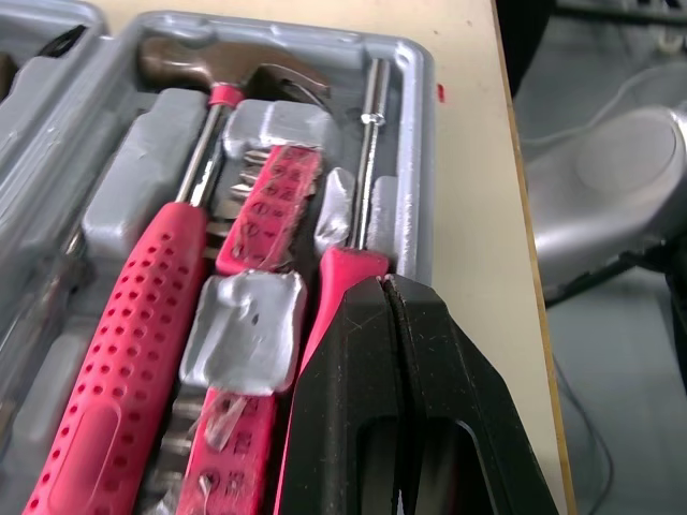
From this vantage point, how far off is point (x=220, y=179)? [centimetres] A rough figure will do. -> 13 centimetres
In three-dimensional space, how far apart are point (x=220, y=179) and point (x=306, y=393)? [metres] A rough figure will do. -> 0.08 metres
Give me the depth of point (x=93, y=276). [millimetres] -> 111 millimetres
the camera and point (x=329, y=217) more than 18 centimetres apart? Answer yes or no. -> no
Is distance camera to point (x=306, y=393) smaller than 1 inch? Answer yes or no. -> no
